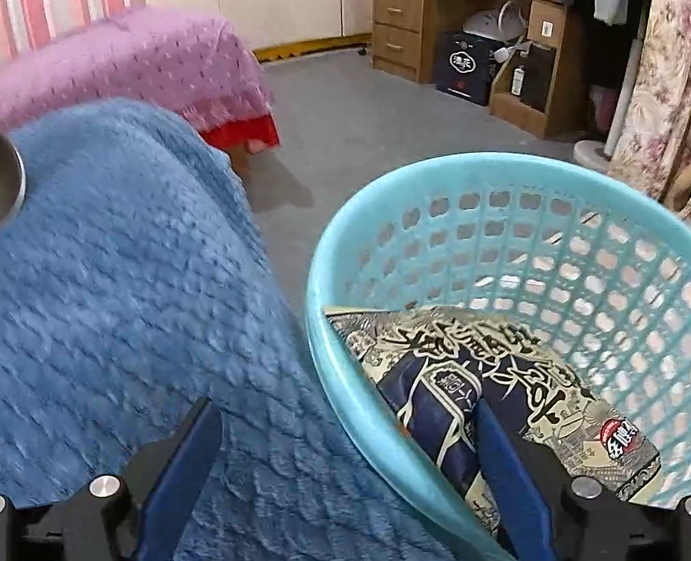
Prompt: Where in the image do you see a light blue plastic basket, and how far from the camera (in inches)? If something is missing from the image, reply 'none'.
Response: (481,173), 10.2 inches

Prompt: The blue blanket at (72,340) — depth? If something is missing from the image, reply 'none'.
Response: Roughly 6.0 inches.

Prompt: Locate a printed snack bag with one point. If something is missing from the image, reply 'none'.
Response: (522,388)

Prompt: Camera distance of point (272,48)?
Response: Roughly 88.3 inches.

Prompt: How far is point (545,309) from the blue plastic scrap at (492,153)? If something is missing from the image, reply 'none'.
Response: none

